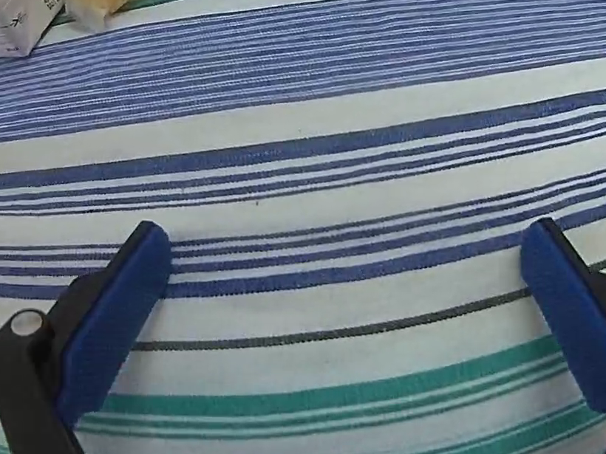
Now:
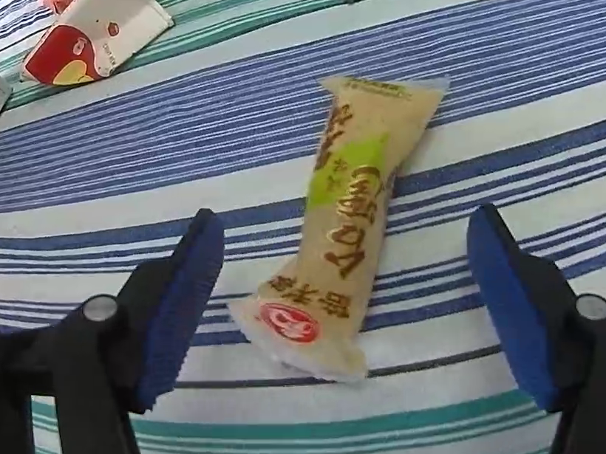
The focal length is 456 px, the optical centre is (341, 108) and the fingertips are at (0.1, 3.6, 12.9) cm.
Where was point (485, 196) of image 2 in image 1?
[434, 157]
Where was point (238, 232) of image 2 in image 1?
[172, 178]
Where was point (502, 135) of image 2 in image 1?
[450, 103]
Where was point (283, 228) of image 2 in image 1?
[215, 177]
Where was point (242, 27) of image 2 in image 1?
out of view
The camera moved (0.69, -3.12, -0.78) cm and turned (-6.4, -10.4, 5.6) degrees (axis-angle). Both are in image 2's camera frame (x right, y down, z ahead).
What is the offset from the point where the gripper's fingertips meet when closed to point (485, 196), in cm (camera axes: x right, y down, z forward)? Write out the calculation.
Match in image 1: (434, 157)
Lens distortion: small
Corrected for the turn = (434, 157) rotated by (6.4, 10.4, -5.6) degrees = (526, 93)
Shift in y = 93 - 196 = -103 px
Pixels from centre = 93 - 108 = -15 px
Depth = (focal length · move down - pixels from centre · move ahead) / shift = (456 · (-3.12) - (-15) · (-0.78)) / (-103) = (-1422.72 - 11.7) / (-103) = -1434.42 / (-103) = 13.9 cm
Right of the camera ≈ 4.6 cm
Down from the camera ≈ 2.8 cm
Offset = (right, down, depth) - fingertips = (4.6, 2.8, 13.9) - (0.1, 3.6, 12.9) = (4.5, -0.8, 1.0) cm
Would closing now pinch that exact spot? maybe
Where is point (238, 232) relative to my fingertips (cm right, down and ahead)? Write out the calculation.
Match in image 1: (172, 178)
Lens distortion: small
Corrected for the turn = (172, 178) rotated by (6.4, 10.4, -5.6) degrees = (267, 136)
Shift in y = 136 - 232 = -96 px
Pixels from centre = 136 - 108 = 28 px
Depth = (focal length · move down - pixels from centre · move ahead) / shift = (456 · (-3.12) - 28 · (-0.78)) / (-96) = (-1422.72 - (-21.84)) / (-96) = -1400.88 / (-96) = 14.6 cm
Right of the camera ≈ -3.5 cm
Down from the camera ≈ 4.2 cm
Offset = (right, down, depth) - fingertips = (-3.5, 4.2, 14.6) - (0.1, 3.6, 12.9) = (-3.6, 0.6, 1.7) cm
Would closing now pinch that exact spot? maybe
